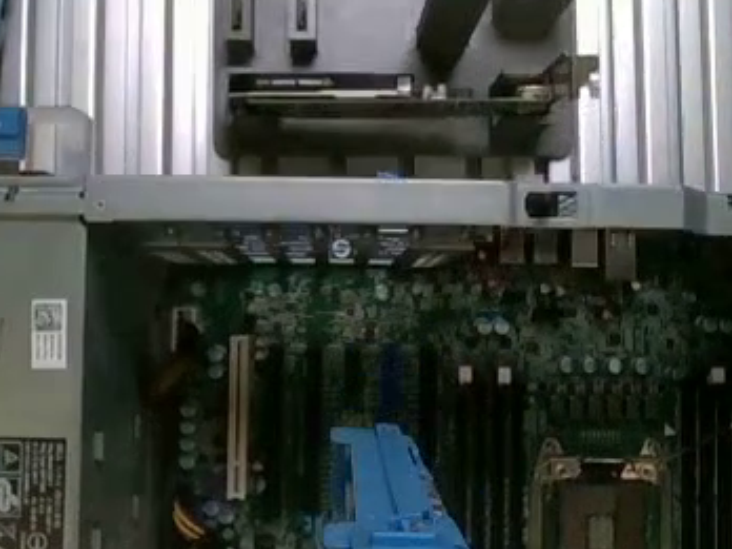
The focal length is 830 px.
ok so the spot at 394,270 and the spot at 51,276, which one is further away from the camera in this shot the spot at 394,270
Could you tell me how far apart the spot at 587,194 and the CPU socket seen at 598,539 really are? 22.8 cm
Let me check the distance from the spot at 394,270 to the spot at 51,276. 20.4 cm
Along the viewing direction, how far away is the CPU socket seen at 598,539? 45.2 cm
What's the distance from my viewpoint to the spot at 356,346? 45.2 cm
